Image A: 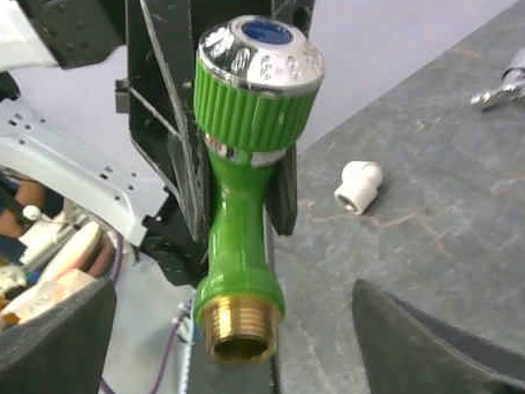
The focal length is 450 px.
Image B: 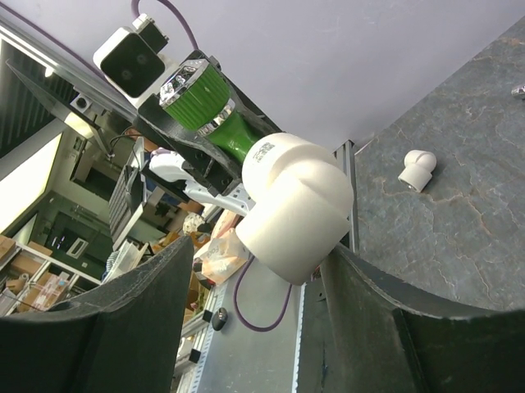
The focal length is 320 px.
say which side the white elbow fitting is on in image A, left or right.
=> right
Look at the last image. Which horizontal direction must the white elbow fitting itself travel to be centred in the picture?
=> left
